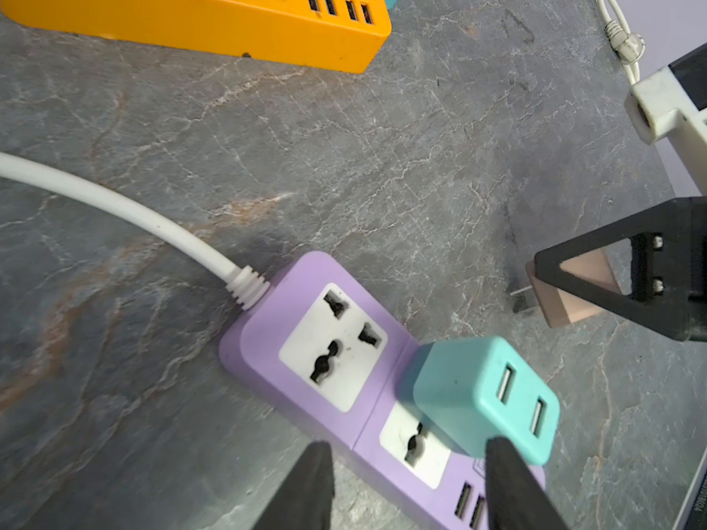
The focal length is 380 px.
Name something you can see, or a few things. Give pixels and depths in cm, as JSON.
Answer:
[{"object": "pink plug", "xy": [565, 310], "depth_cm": 21.7}, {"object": "teal plug", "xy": [482, 400], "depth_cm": 11.9}, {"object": "purple power strip", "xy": [322, 323], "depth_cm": 14.9}]

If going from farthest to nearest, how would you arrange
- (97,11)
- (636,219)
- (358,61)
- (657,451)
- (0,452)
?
(657,451)
(358,61)
(636,219)
(97,11)
(0,452)

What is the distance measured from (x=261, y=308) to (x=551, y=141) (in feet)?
0.964

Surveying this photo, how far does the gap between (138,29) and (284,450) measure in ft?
0.558

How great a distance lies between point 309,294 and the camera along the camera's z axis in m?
0.150

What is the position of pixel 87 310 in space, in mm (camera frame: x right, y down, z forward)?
(-89, 14, 145)

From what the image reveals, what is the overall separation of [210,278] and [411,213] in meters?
0.113

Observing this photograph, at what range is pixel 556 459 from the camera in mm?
234

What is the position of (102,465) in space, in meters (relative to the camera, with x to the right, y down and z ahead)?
(-0.079, 0.060, 0.139)

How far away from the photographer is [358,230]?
0.666ft

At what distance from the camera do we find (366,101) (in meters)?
0.225

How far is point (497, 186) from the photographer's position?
26.6 centimetres

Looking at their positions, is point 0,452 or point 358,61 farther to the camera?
point 358,61

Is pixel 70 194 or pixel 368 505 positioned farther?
pixel 368 505

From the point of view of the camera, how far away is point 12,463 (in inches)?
5.12

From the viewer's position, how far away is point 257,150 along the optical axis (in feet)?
0.611

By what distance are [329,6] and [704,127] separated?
0.203 metres

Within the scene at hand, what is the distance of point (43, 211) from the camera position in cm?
14.6
